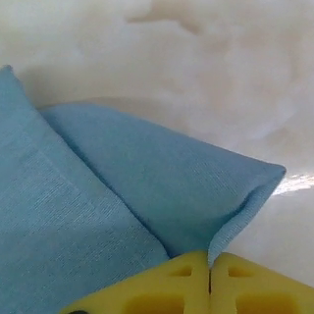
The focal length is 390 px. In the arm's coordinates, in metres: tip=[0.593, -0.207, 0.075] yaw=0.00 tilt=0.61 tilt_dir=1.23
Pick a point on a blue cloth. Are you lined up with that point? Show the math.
Blue cloth: at (194, 196)
Spot straight below the gripper: (193, 253)
Offset right in the picture ≈ 0.001 m
Offset up in the picture ≈ 0.016 m
Picture right, in the arm's axes = (cos(yaw), sin(yaw)) = (cos(0.00), sin(0.00)) = (1.000, 0.000)
Picture up, in the arm's axes = (-sin(yaw), cos(yaw)) = (0.000, 1.000)
Move = offset right × picture right + offset up × picture up = 0.001 × (1.000, 0.000) + 0.016 × (0.000, 1.000) = (0.001, 0.016) m
Goal = tip + move = (0.593, -0.207) + (0.001, 0.016) = (0.594, -0.191) m
Length of the move = √(0.001² + 0.016²) = 0.016 m
Lined up (within 0.02 m)? 0.016 < 0.02, so yes
